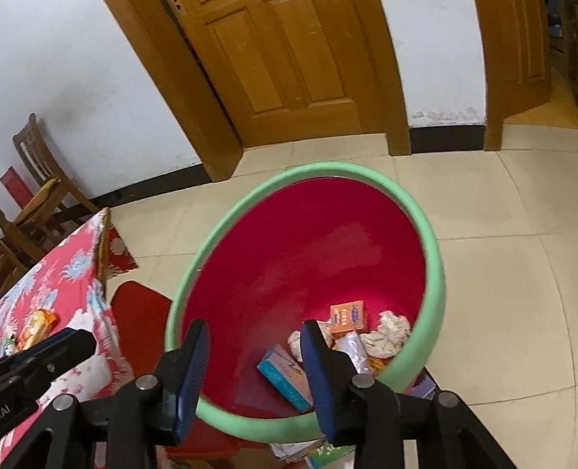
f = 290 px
Q1. is the orange snack wrapper seen at 38,325 more distant from the lens than the spot at 190,209
A1. No.

Q2. What is the direct line distance between the red stool seen at 140,309 and the orange packet seen at 347,316? Tell me briefly.
A2. Straight line: 305 mm.

Q3. Which is nearer to us in this shot, the spot at 463,108 or the blue box seen at 284,374? Tell me briefly.
A3. The blue box seen at 284,374, it seems.

Q4. camera distance: the spot at 295,185 less than the red stool seen at 140,309?
A4. Yes.

Q5. In terms of distance from the camera, by what margin does the spot at 159,235 exceed the orange packet seen at 347,316? Tell me briefly.
A5. The gap is 940 mm.

Q6. Distance from the spot at 352,393 to the blue box seen at 284,374? Tell me briefly.
A6. Around 293 mm, point to point.

